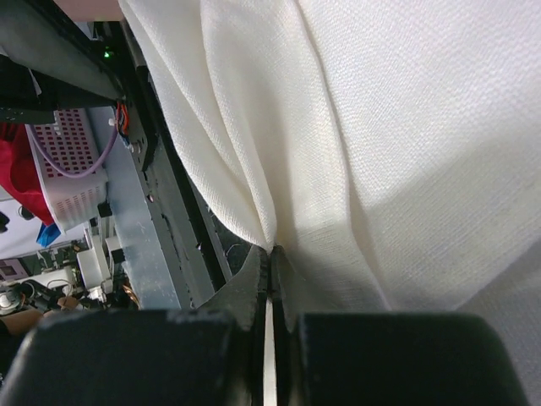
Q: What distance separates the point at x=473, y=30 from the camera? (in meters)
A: 0.071 meters.
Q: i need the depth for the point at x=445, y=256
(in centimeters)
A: 8.5 centimeters.
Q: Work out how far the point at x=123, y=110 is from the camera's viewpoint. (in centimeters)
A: 33.7 centimeters.
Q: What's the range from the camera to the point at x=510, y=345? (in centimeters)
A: 7.8 centimeters.
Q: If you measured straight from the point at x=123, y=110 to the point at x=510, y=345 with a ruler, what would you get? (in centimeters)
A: 35.9 centimeters.
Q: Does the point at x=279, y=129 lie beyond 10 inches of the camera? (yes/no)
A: No.
